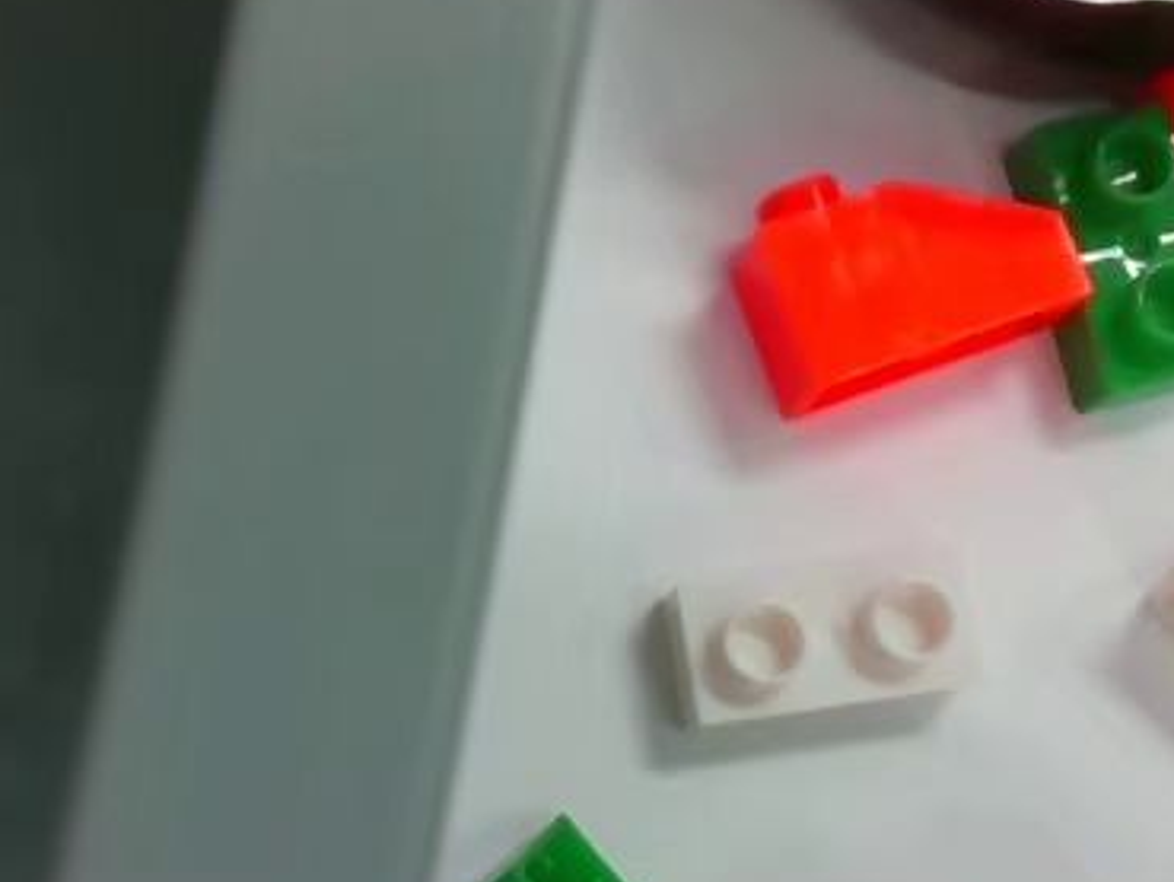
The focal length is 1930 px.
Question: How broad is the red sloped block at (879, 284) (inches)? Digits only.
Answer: 0.8

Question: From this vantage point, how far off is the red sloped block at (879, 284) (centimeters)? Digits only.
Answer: 20.8

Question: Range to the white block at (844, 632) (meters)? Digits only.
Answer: 0.209

